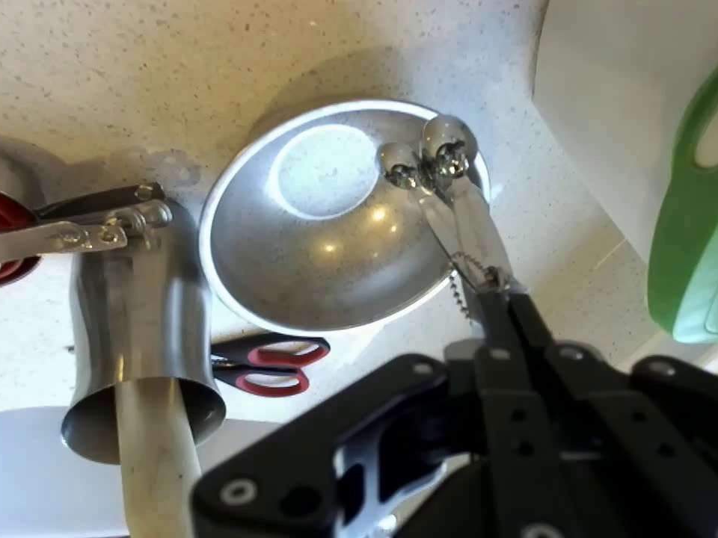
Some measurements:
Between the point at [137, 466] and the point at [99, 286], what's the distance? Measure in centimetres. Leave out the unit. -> 11
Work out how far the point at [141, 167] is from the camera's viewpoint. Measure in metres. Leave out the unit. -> 0.38
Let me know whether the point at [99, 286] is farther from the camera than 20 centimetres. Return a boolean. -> true
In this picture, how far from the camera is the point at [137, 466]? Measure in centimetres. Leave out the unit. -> 29
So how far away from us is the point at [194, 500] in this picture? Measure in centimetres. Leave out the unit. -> 8
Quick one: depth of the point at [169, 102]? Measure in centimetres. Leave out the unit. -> 35
